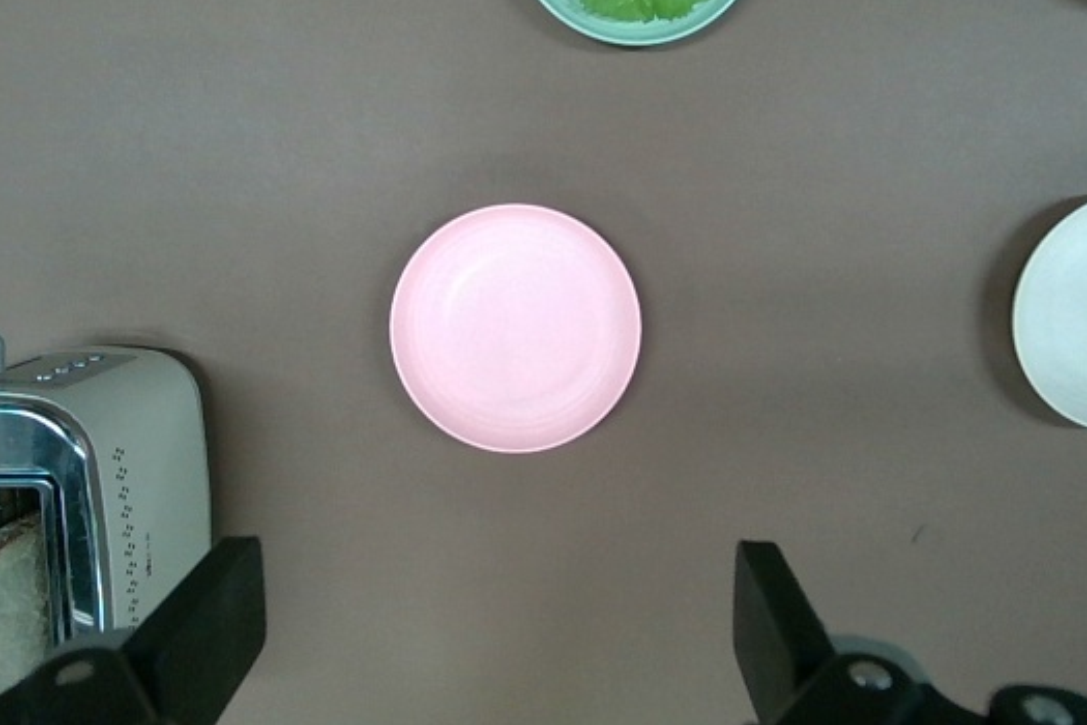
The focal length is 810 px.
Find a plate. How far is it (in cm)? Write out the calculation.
Pixel: (516, 328)
Opposite edges: (428, 416), (604, 240)
Size in pixels = sqrt((604 - 428)**2 + (416 - 240)**2) = 249 px
Physical size ~ 20.2 cm
Depth = focal length * physical size / size in pixels = 810 * 20.2 / 249 = 65.7 cm
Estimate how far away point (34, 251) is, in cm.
65.5
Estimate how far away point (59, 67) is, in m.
0.638
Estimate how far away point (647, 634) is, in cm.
69.7
